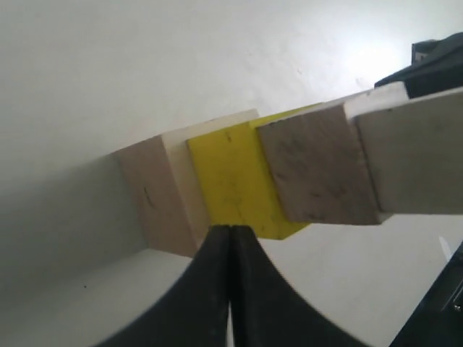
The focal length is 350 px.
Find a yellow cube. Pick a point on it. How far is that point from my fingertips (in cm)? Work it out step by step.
Where the fingertips would meet: at (235, 252), depth ≈ 12.0 cm
Yellow cube: at (236, 184), depth ≈ 18.7 cm
Forward = object depth - fingertip depth = 18.7 - 12.0 = 6.7 cm
Right of the fingertips ≈ 0.2 cm
Down from the fingertips ≈ -1.7 cm
Straight-line distance = √(forward² + right² + down²) = √(6.7² + 0.2² + (-1.7)²) = 6.9 cm
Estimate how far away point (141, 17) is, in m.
0.297
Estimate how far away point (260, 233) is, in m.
0.181
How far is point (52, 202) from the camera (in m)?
0.242
